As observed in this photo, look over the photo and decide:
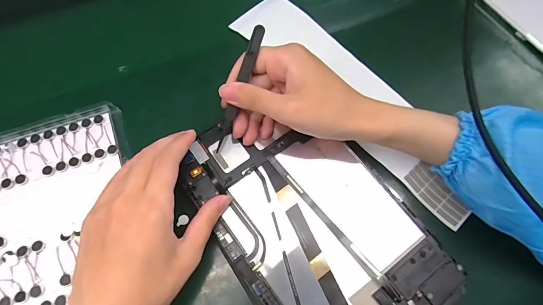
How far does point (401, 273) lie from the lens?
267 mm

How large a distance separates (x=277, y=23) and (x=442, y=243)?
0.292m

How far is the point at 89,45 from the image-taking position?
676mm

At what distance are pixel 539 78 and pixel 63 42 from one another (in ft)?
2.557

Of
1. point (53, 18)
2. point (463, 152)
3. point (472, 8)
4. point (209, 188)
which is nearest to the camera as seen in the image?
point (463, 152)

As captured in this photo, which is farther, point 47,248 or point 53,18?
point 53,18

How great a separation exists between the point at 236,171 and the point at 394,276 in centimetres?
15.9

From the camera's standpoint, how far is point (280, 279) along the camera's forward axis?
0.874 feet

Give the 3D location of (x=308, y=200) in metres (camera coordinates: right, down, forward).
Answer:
(0.033, 0.043, 0.289)

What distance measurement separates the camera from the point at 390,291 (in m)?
0.260

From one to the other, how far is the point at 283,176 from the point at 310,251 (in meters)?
0.069

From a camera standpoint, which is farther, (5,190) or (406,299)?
(5,190)

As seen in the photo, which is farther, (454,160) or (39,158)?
(39,158)

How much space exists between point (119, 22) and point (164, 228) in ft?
2.028

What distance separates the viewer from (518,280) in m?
0.282

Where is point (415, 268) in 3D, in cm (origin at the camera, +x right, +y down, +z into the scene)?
(11.8, 9.6, 26.8)

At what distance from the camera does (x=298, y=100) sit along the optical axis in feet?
0.844

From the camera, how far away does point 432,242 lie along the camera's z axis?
27.5 centimetres

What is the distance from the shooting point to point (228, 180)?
292mm

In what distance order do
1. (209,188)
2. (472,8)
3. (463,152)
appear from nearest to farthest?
(463,152)
(209,188)
(472,8)

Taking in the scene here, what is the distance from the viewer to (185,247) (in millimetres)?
243

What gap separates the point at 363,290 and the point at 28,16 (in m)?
0.730

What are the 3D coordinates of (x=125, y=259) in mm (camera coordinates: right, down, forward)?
(-95, 69, 211)
